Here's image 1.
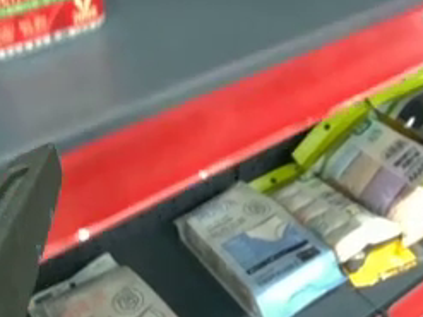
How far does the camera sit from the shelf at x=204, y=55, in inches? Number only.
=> 12.6
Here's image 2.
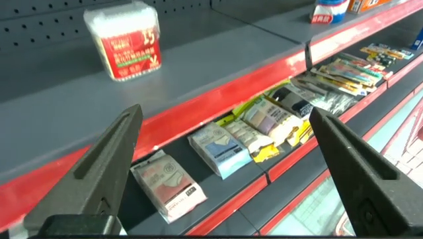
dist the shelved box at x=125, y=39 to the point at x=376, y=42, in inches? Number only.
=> 64.1
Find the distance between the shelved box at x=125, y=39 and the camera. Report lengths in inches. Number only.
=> 11.8
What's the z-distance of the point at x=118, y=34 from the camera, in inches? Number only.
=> 11.5
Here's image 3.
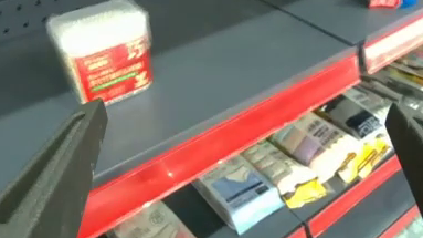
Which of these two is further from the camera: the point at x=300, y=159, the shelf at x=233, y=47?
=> point at x=300, y=159
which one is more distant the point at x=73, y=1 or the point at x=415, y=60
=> point at x=415, y=60
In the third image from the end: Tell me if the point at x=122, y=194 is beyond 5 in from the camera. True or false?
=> True.
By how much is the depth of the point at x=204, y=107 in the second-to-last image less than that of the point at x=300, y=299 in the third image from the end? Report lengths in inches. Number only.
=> 14.1
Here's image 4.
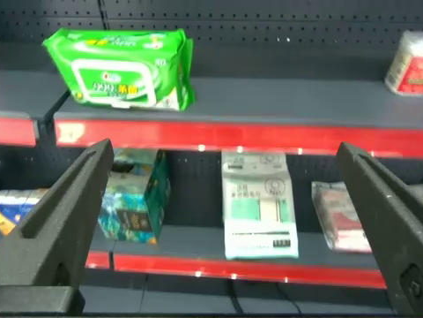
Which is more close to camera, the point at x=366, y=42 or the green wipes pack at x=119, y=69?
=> green wipes pack at x=119, y=69
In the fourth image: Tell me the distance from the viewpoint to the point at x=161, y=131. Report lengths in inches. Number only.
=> 18.0
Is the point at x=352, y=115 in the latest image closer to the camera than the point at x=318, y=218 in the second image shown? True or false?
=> True.
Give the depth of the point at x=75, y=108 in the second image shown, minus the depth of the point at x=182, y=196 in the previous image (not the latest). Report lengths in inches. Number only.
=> -21.3
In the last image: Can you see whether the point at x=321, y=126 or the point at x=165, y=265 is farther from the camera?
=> point at x=165, y=265
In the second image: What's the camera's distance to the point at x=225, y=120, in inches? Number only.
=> 34.9
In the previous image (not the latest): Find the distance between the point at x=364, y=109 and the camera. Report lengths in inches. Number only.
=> 34.1
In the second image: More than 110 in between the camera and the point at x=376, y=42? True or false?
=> False.
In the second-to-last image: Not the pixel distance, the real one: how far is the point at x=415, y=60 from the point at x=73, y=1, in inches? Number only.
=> 40.5
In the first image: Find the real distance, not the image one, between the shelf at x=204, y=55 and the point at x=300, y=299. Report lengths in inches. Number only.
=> 17.2
